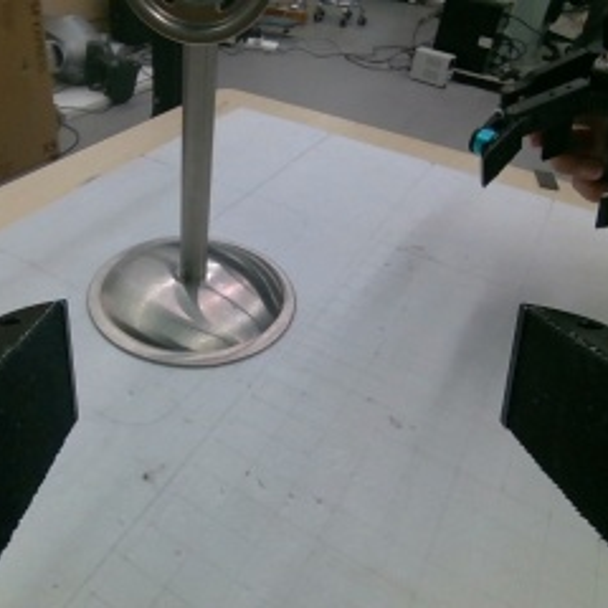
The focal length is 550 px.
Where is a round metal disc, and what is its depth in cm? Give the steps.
Position in the image: (193, 325)
Edge pixels: (89, 297), (291, 309)
Span in pixels = √((291 - 89)² + (309 - 297)²) = 202 px
Real span ≈ 14.3 cm
Distance = focal length × real span / span in pixels = 550 × 14.3 / 202 = 38.9 cm
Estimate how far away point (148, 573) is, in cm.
24.7
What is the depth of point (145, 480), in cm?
28.4
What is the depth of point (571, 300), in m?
0.43
